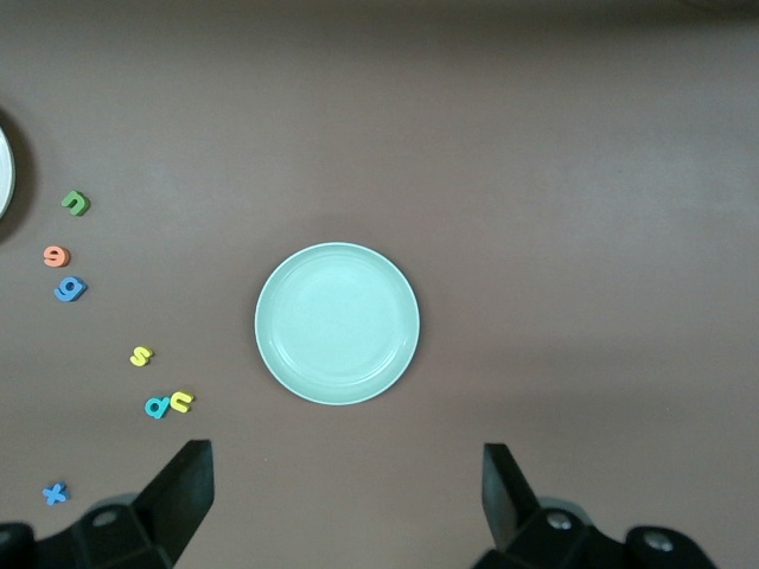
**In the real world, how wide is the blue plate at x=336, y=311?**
approximately 20 cm

